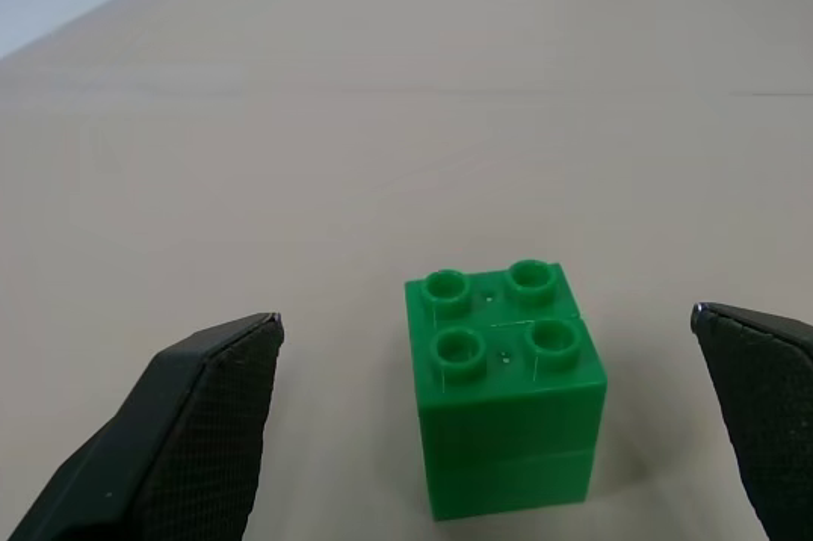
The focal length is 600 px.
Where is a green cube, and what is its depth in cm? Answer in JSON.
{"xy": [502, 386], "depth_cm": 10.0}
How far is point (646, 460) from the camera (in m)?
0.128
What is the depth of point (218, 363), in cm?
7.5
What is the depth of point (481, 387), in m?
0.100
